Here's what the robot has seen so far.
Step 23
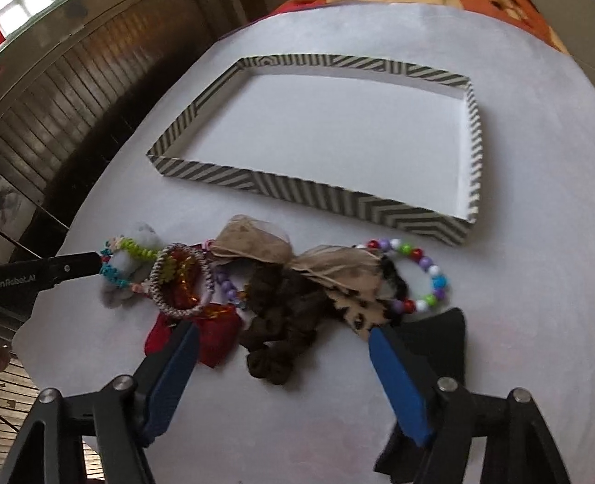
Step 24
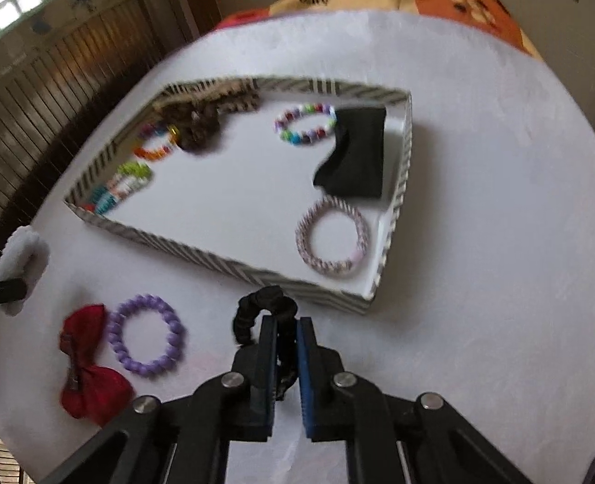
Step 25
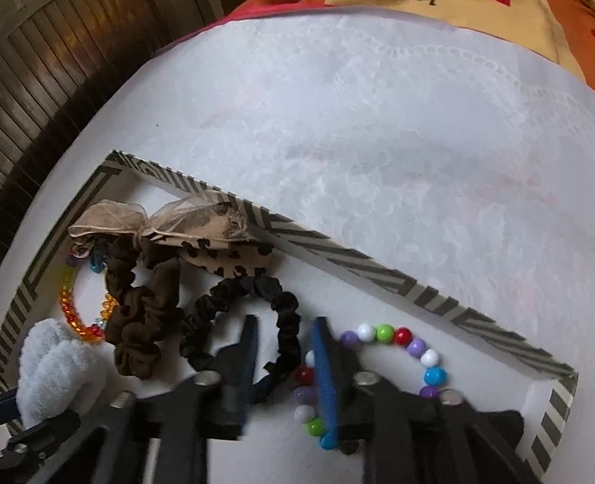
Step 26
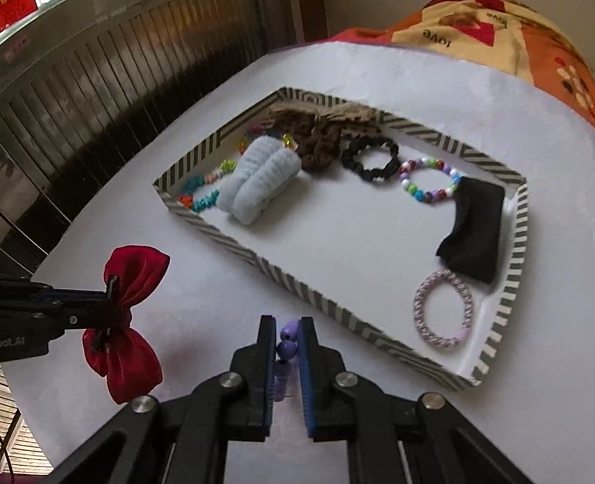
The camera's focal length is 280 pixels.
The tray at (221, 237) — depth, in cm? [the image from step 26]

~22.4 cm.

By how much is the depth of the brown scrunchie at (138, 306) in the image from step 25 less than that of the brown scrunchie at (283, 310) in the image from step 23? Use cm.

5.0 cm.

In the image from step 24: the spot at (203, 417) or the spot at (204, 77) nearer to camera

The spot at (203, 417).

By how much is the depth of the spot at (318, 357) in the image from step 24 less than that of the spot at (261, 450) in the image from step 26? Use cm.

6.2 cm.

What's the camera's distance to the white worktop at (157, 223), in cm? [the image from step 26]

~27.6 cm.

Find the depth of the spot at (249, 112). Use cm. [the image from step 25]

~20.1 cm.

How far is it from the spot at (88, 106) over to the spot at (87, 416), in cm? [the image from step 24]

~57.8 cm.

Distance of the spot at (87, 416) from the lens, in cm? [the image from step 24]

~14.2 cm.

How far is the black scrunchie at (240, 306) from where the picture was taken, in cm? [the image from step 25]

~14.5 cm.

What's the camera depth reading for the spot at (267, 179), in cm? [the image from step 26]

~24.2 cm.

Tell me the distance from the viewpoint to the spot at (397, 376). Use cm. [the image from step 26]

~17.4 cm.

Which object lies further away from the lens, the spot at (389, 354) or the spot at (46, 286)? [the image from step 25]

The spot at (46, 286).

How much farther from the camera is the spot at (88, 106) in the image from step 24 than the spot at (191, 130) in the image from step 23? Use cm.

9.4 cm.

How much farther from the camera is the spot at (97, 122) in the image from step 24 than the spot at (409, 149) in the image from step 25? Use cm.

29.3 cm.

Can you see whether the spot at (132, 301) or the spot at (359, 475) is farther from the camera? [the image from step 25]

The spot at (132, 301).

